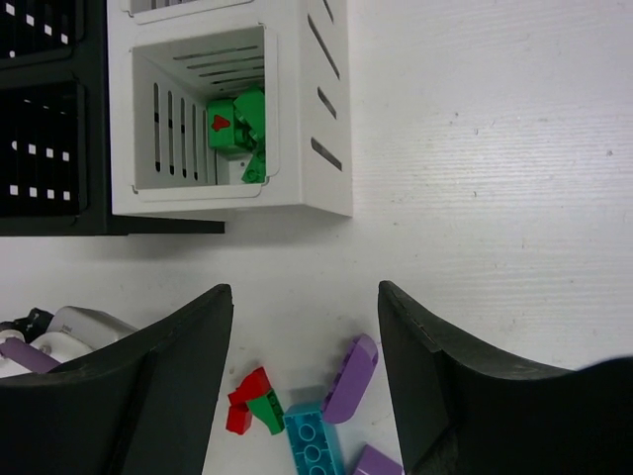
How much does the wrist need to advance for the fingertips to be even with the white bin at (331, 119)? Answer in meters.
0.129 m
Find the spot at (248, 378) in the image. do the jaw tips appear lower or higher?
higher
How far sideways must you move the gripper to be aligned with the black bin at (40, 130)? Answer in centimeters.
18.8 cm to the left
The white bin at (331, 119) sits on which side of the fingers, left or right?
right
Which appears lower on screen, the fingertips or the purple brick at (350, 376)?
the purple brick at (350, 376)
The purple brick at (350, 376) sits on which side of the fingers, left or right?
right
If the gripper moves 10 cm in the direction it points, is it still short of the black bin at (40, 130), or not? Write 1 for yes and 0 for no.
1
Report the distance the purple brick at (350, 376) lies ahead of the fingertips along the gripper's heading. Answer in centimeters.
2.2 cm
